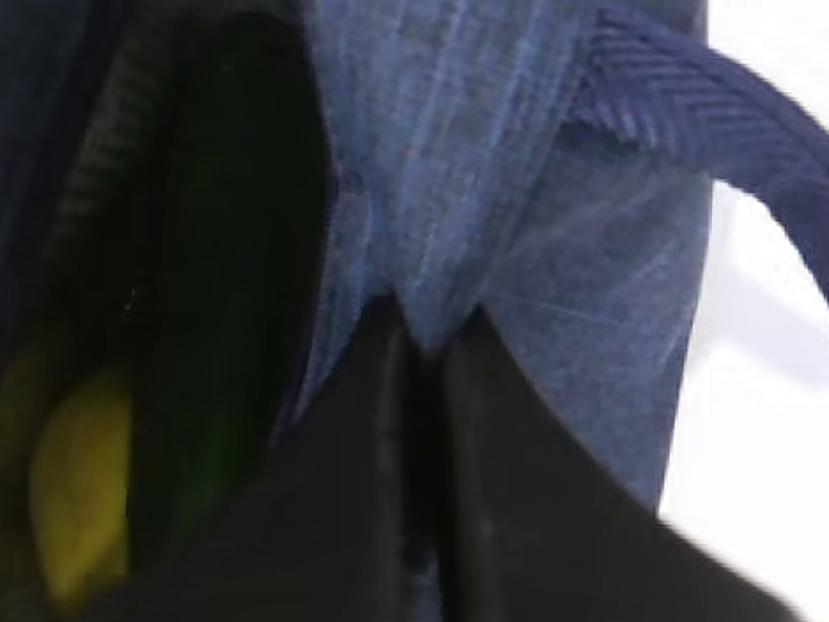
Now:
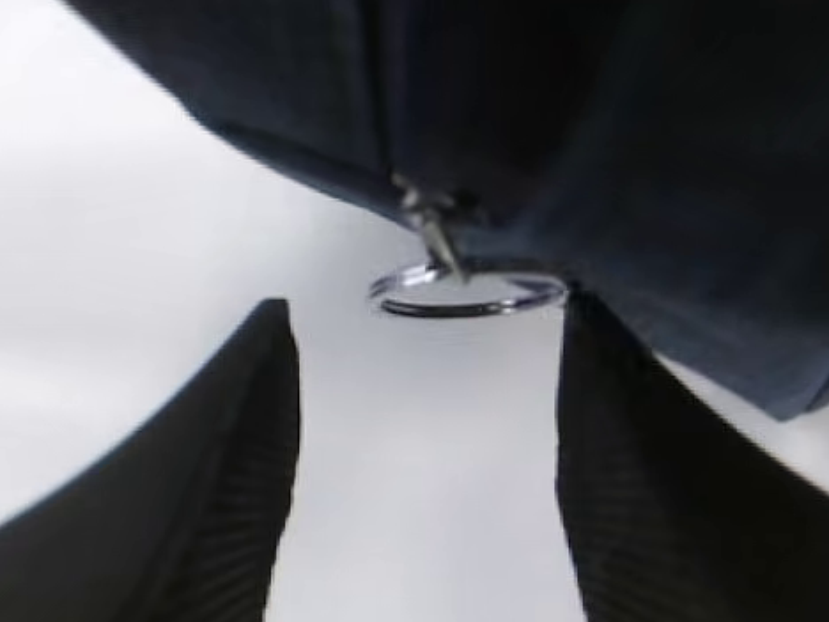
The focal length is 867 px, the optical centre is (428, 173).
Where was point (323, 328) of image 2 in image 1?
out of view
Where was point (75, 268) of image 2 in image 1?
out of view
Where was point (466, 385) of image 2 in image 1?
out of view
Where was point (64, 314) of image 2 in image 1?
out of view
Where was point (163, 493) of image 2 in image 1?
on the gripper
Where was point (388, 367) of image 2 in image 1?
out of view
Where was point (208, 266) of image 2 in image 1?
out of view
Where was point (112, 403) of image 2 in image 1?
out of view
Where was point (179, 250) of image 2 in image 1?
out of view
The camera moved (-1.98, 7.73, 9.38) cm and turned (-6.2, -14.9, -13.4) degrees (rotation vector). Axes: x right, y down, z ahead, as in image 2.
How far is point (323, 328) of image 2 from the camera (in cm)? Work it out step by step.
In image 1: out of view, so can't triangulate
Depth by eye ≈ 21.9 cm
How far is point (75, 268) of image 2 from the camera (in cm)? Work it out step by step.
In image 1: out of view, so can't triangulate
Depth by eye ≈ 24.7 cm
